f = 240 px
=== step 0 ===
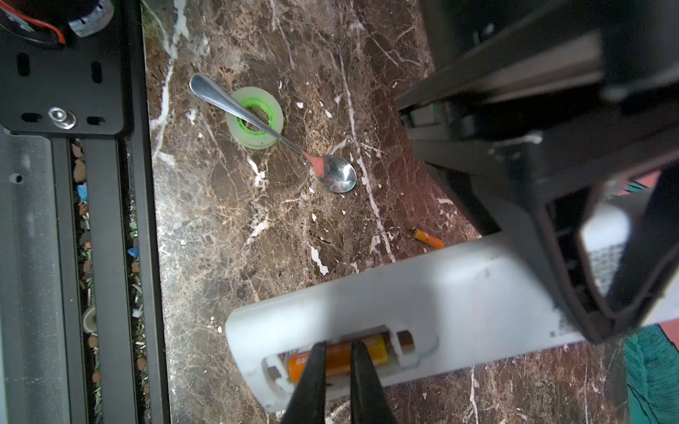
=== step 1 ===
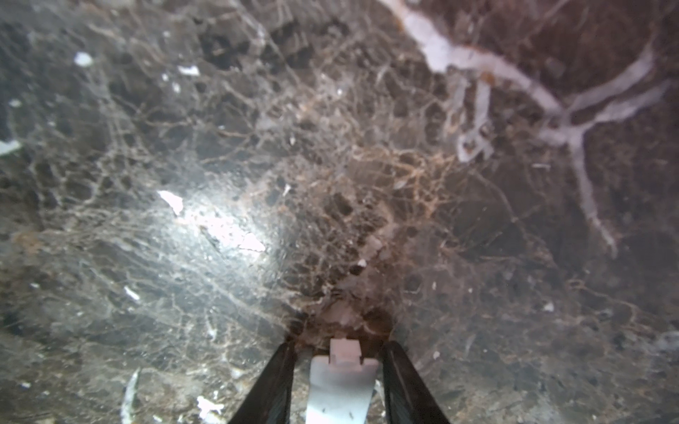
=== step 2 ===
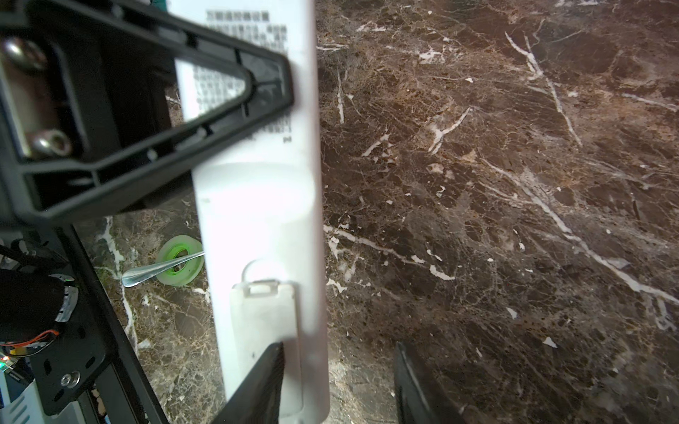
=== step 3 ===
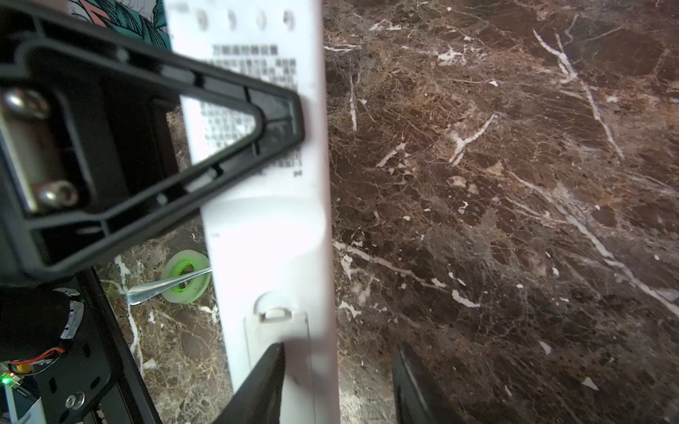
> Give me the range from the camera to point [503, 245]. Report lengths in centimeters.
The distance from the camera to point [503, 245] is 20cm.
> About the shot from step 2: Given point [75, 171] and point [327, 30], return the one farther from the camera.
Ranking point [75, 171] and point [327, 30] by depth, the farther comes out as point [327, 30].
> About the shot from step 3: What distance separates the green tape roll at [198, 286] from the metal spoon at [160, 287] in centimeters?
Taking depth into account, the green tape roll at [198, 286] and the metal spoon at [160, 287] are 4cm apart.
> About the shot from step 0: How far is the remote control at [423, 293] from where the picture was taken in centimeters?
The z-distance from the camera to the remote control at [423, 293] is 9cm.
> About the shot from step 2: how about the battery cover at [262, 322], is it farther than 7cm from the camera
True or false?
true
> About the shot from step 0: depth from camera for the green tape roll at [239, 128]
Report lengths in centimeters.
The range from the camera to the green tape roll at [239, 128] is 21cm.
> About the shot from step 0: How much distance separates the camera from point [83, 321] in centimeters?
The camera is separated from point [83, 321] by 18cm.
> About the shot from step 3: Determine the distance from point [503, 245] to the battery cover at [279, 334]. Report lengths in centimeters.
A string stretched from point [503, 245] to the battery cover at [279, 334] would measure 20cm.
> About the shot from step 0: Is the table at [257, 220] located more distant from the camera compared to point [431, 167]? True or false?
true
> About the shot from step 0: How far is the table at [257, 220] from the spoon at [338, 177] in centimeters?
Going straight from the table at [257, 220] to the spoon at [338, 177] covers 9cm.
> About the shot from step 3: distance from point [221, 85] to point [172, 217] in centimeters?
Measured point to point, point [221, 85] and point [172, 217] are 4cm apart.
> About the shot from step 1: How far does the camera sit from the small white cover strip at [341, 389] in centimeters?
The distance from the camera to the small white cover strip at [341, 389] comes out to 9cm.
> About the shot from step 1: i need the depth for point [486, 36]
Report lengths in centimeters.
Point [486, 36] lies at roughly 6cm from the camera.
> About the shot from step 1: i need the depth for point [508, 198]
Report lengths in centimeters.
The distance from the camera to point [508, 198] is 8cm.
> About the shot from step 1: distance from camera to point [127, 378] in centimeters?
Point [127, 378] appears at a camera distance of 10cm.
